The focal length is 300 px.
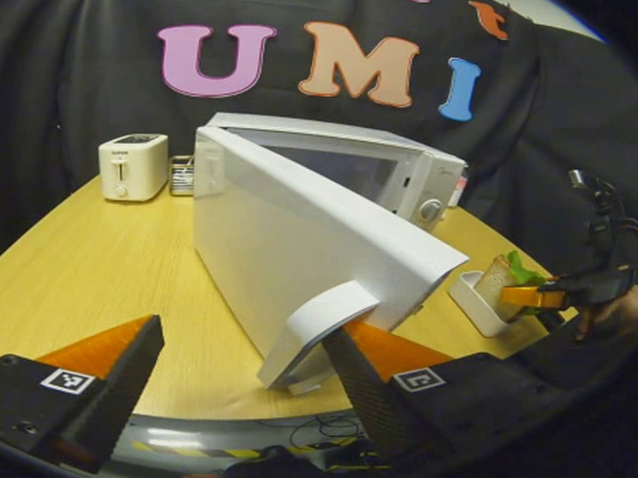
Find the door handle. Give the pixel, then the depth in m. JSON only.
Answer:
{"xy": [315, 330], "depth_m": 0.142}

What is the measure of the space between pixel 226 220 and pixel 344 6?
786 millimetres

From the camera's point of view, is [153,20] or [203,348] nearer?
[203,348]

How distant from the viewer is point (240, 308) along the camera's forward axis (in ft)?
1.01

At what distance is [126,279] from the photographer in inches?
13.53

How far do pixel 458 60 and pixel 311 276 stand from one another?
100.2cm

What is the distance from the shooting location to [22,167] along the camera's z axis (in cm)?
46.0

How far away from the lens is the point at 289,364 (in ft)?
0.57

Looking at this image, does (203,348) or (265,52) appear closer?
(203,348)

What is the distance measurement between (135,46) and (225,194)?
0.68 metres

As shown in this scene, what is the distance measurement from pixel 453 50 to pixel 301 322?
3.553ft

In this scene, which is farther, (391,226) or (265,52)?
(265,52)

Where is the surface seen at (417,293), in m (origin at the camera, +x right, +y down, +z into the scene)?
(0.045, 0.028, 0.125)

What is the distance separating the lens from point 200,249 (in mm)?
402

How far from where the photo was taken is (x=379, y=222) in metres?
0.15

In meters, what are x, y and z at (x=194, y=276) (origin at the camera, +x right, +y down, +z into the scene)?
(-0.175, 0.063, 0.390)

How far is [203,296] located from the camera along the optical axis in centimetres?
35.9

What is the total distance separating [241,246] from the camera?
27.2cm
